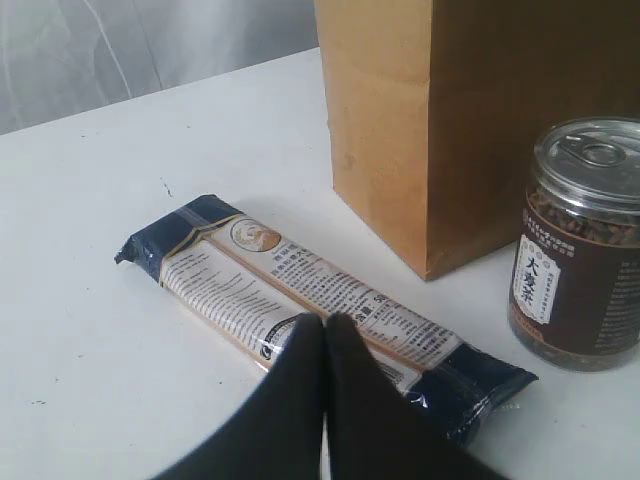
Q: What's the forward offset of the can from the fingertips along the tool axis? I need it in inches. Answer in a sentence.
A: The along-axis distance from the fingertips to the can works out to 4.1in.
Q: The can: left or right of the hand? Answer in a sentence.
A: The can lies to the gripper's right.
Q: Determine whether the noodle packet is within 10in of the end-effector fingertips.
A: yep
